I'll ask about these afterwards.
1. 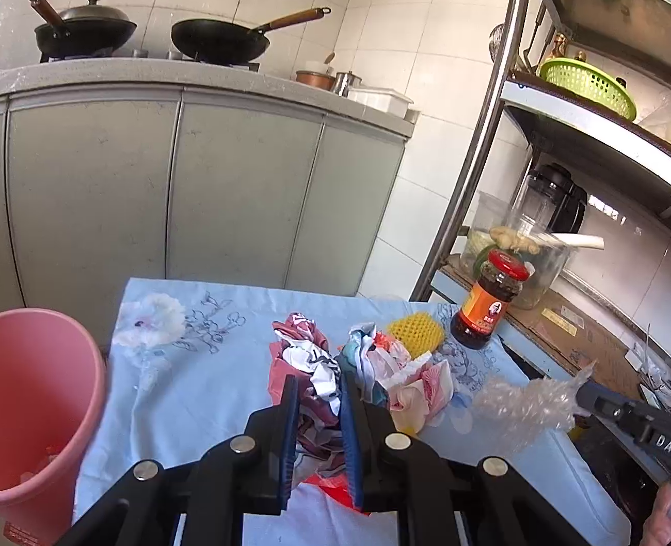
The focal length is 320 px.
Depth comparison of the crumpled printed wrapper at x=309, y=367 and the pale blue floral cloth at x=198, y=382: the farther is the pale blue floral cloth.
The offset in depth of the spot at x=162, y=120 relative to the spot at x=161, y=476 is 49.7 cm.
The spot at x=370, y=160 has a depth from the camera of 99.6 cm.
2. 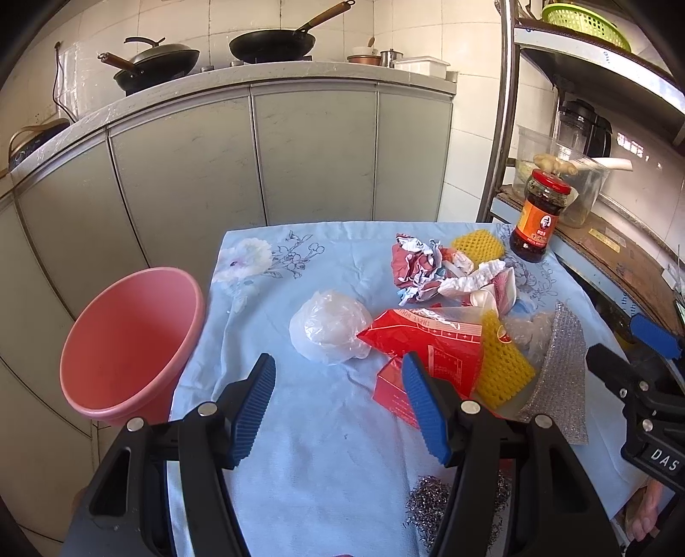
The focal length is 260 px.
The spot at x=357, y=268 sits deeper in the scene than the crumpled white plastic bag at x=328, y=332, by 12.6 cm.
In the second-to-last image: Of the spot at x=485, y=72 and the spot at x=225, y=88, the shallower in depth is the spot at x=225, y=88.
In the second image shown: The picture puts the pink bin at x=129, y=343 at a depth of 30.6 cm.
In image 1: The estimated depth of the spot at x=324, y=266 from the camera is 112.5 cm.
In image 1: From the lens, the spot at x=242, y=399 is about 25.0 cm away.
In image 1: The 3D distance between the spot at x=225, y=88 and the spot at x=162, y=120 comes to 15.6 cm.
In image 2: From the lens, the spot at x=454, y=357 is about 15.4 cm away.
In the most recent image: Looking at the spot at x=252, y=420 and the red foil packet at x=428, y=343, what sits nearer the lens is the spot at x=252, y=420.
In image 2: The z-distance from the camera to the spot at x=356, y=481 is 14.3 cm.
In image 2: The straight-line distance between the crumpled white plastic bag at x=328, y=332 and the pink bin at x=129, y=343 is 34.4 cm.
